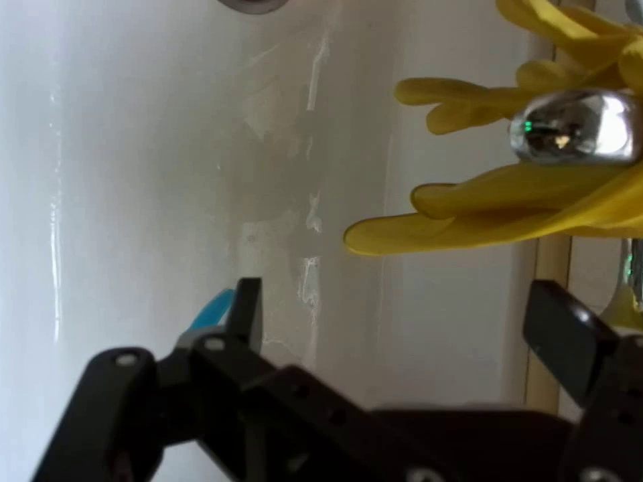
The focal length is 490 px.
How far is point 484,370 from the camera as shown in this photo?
1.810 feet

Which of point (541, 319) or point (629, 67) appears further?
point (629, 67)

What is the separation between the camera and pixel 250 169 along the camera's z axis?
516mm

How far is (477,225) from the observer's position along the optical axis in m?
0.258

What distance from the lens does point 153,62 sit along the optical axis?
1.527 feet

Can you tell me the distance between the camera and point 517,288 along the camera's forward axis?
51.7 cm

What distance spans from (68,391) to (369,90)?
44.2 centimetres

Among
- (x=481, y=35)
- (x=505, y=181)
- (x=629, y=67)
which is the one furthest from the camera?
(x=481, y=35)

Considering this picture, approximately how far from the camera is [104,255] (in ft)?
1.510

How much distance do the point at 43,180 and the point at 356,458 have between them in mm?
446

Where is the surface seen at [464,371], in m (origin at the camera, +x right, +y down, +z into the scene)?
(0.161, 0.148, 0.561)

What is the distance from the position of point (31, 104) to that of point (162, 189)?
0.133 m

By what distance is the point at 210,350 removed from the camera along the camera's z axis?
0.364ft

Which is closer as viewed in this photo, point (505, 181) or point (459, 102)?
point (505, 181)

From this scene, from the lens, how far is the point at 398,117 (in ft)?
1.868

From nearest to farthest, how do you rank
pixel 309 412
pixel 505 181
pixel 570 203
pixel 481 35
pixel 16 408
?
pixel 309 412
pixel 570 203
pixel 505 181
pixel 16 408
pixel 481 35

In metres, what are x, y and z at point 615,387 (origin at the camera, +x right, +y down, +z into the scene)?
(0.055, 0.027, 0.095)

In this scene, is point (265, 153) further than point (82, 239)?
Yes

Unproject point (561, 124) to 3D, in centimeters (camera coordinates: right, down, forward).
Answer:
(8.7, -4.3, 18.4)

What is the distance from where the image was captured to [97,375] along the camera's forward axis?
10.0cm

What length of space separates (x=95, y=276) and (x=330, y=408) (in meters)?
0.430

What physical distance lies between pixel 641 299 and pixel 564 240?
16.8 cm

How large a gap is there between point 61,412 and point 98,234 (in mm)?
172
